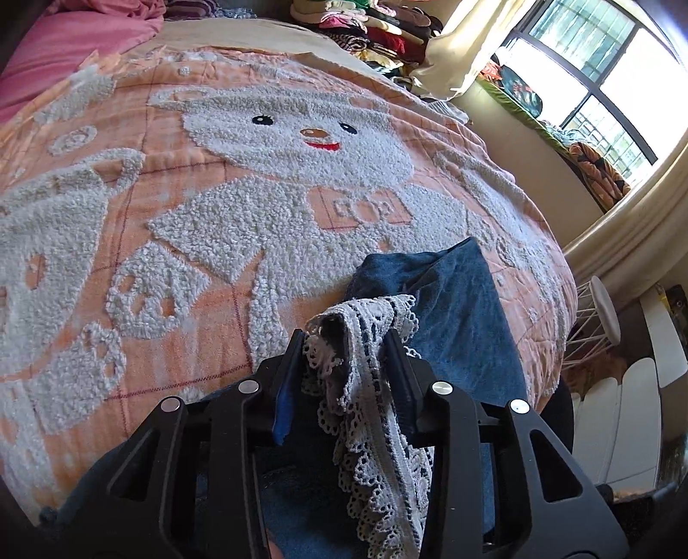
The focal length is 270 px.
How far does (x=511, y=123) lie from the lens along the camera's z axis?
4.237ft

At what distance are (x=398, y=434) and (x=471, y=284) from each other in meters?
0.120

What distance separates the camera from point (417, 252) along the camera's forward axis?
0.222m

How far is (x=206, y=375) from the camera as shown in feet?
0.372

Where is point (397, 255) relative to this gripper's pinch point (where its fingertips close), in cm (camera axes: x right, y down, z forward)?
(3.8, -4.7, 4.9)

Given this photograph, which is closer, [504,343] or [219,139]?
[504,343]

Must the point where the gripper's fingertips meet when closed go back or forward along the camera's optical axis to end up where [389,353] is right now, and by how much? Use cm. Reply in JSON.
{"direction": "back", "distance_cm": 3.0}

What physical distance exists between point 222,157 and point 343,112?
21.4 cm

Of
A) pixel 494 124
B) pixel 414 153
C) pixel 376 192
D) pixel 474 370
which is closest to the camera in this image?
pixel 474 370

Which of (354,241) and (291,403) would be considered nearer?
(291,403)

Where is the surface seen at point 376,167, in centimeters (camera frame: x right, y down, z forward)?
(3.8, -11.9, 27.8)

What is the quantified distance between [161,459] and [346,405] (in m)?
0.067

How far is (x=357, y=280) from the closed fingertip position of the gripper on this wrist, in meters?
0.044

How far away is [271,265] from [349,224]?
0.077 metres

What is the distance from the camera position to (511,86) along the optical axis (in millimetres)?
1311

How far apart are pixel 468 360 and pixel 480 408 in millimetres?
98

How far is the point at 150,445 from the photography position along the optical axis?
0.048 m

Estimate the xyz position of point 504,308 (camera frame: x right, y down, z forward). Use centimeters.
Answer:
(17.1, 3.6, 24.2)

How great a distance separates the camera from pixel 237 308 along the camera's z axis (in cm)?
13.9

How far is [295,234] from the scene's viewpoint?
18.2 centimetres

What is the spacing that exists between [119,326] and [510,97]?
2092mm

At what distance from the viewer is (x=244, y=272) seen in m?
0.152

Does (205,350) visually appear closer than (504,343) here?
Yes

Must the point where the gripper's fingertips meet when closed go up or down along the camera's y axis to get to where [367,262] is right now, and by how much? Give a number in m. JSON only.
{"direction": "up", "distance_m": 0.042}

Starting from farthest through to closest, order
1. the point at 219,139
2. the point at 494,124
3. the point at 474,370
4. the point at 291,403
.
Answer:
the point at 494,124 > the point at 219,139 > the point at 474,370 > the point at 291,403

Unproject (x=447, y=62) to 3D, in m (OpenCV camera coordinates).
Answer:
(0.710, -1.429, 1.255)

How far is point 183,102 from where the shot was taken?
0.715 ft
